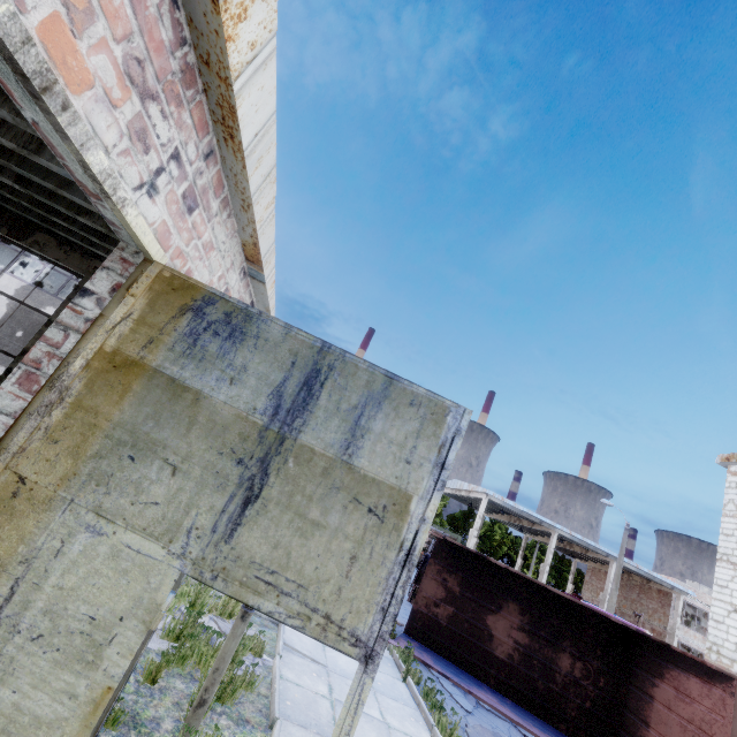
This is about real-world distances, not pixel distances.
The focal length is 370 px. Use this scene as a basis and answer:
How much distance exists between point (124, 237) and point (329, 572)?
2851 millimetres

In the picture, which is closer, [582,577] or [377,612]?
[377,612]

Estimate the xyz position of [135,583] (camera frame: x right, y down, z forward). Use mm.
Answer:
(-1419, 1307, 2242)

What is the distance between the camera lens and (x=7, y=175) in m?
4.56

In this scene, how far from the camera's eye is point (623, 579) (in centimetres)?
3938

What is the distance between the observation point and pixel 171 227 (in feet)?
9.59

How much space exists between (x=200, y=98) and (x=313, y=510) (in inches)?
116

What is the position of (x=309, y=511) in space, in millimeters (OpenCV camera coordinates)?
(-397, 959, 2465)

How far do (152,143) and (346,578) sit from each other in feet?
9.98

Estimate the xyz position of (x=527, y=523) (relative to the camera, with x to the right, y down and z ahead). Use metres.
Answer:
(15.69, 15.24, 36.25)

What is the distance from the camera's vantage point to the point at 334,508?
2486mm

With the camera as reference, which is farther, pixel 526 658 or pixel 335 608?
pixel 526 658

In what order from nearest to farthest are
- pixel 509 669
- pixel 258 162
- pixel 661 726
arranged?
pixel 258 162, pixel 661 726, pixel 509 669

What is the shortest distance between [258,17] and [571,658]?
45.5 feet

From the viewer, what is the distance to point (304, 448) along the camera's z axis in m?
2.58

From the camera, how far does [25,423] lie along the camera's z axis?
2469 millimetres

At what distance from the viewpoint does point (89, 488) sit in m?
2.37

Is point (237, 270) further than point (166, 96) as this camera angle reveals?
Yes

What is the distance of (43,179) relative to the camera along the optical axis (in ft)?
13.5

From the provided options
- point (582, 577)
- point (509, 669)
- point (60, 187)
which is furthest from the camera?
point (582, 577)

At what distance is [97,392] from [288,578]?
1810 mm

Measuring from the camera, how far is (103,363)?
261cm

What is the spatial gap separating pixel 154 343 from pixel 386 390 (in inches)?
68.1
